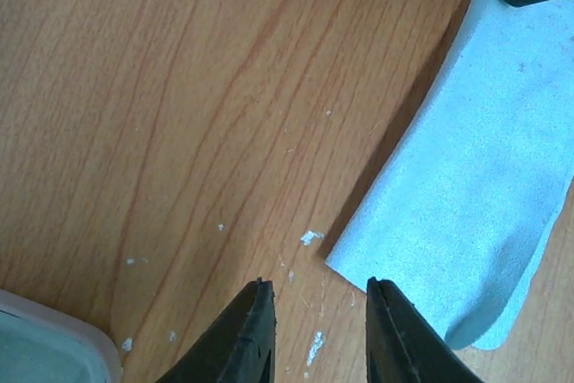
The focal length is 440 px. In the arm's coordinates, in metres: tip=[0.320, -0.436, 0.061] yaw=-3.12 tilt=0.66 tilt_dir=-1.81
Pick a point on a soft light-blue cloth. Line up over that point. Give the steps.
Soft light-blue cloth: pixel (452, 223)
Where the gripper would land: (290, 284)
Gap right in the image ≈ 0.056 m
Gap up in the image ≈ 0.020 m
Image right, in the arm's axes = (cos(yaw), sin(yaw)) = (cos(-3.12), sin(-3.12)) = (-1.000, -0.022)
Image up, in the arm's axes = (-sin(yaw), cos(yaw)) = (0.022, -1.000)
Move = gap right × image right + gap up × image up = 0.056 × (-1.000, -0.022) + 0.020 × (0.022, -1.000) = (-0.056, -0.021) m
Goal = tip + move = (0.320, -0.436) + (-0.056, -0.021) = (0.264, -0.457) m
Distance to move = √((-0.056)² + (-0.021)²) = 0.060 m
Lined up before moving (within 0.02 m)? 0.060 ≥ 0.02, so no
